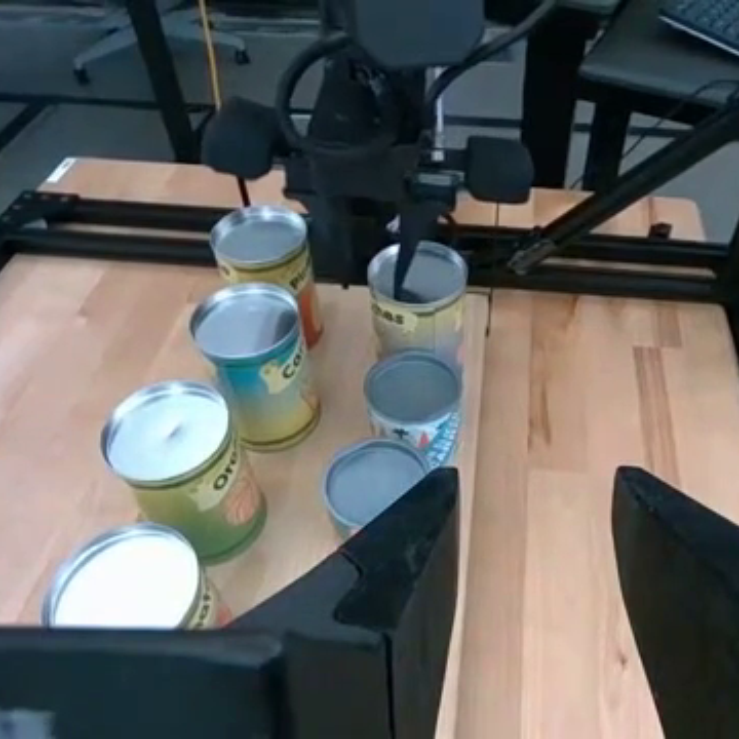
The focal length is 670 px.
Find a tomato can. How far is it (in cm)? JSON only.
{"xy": [130, 584], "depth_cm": 30.1}
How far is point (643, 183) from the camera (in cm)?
55.6
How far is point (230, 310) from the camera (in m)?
0.424
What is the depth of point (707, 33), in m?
0.851
